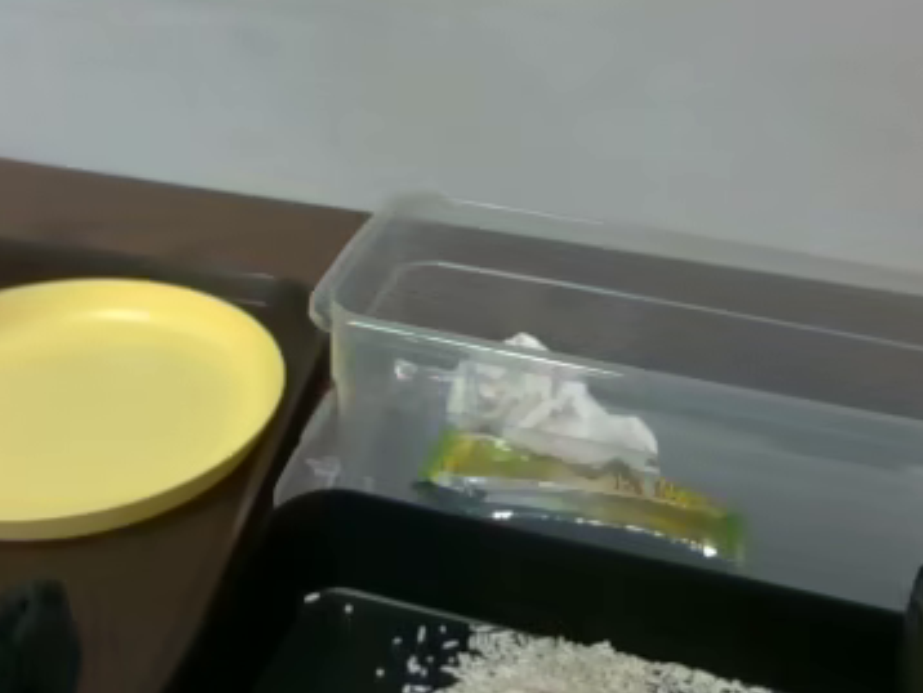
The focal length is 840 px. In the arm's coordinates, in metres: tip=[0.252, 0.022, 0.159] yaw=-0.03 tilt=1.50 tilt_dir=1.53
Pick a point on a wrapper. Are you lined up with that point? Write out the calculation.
Wrapper: at (583, 493)
Where the gripper would land if lowered vertically: below the image
Gap right in the image ≈ 0.055 m
Gap up in the image ≈ 0.201 m
Image right, in the arm's axes = (cos(yaw), sin(yaw)) = (cos(-0.03), sin(-0.03)) = (1.000, -0.030)
Image up, in the arm's axes = (-sin(yaw), cos(yaw)) = (0.030, 1.000)
Move = gap right · image right + gap up · image up = 0.055 · (1.000, -0.030) + 0.201 · (0.030, 1.000) = (0.061, 0.199) m
Target = tip + move = (0.252, 0.022) + (0.061, 0.199) = (0.313, 0.221) m
Distance to move = √(0.061² + 0.199²) = 0.208 m
Lined up (within 0.02 m)? 0.208 ≥ 0.02, so no
